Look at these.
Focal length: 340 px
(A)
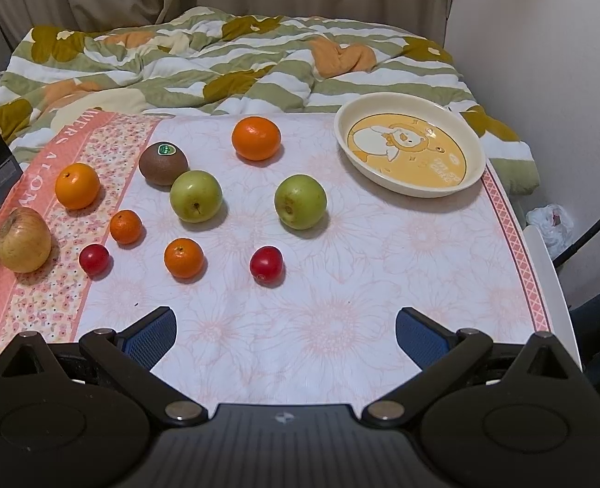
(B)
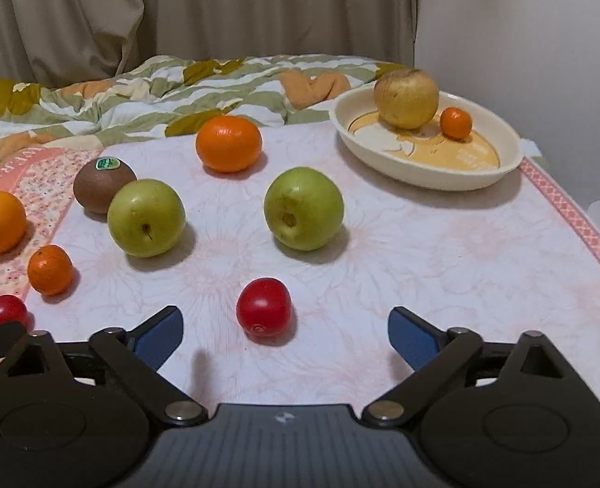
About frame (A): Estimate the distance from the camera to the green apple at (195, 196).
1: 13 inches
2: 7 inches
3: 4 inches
1

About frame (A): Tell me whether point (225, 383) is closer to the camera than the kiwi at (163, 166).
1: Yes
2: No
1

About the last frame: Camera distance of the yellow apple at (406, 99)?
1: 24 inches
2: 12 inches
2

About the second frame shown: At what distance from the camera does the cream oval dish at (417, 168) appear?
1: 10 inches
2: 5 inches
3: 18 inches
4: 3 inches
1

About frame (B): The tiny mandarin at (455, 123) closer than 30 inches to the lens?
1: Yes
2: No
1

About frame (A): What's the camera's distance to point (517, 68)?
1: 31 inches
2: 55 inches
1

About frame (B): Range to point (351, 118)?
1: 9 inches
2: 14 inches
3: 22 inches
2

